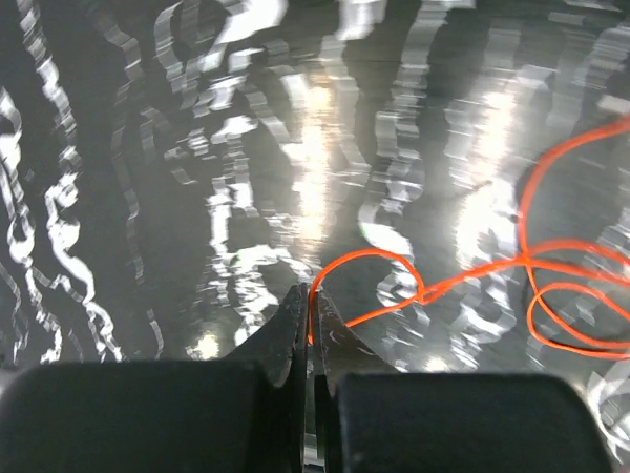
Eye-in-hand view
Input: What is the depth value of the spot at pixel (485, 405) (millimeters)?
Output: 32 mm.
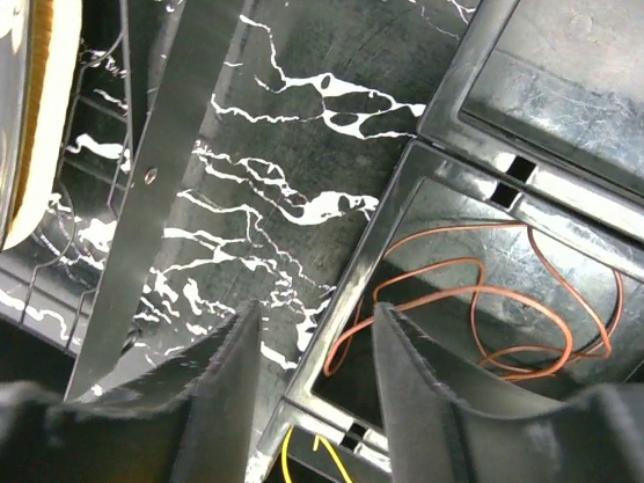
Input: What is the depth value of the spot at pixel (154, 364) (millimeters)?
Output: 310 mm.
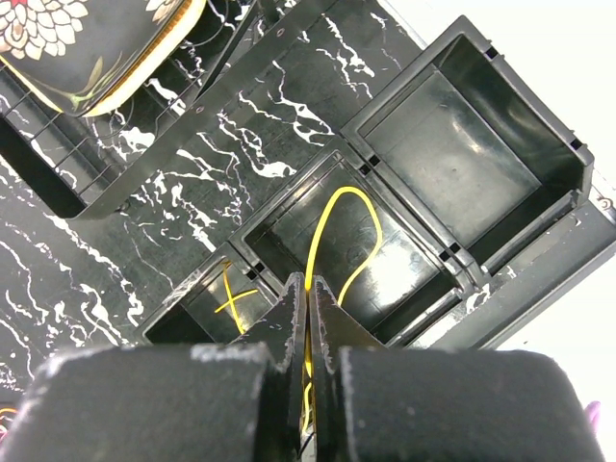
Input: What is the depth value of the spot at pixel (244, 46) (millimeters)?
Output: 357 mm.
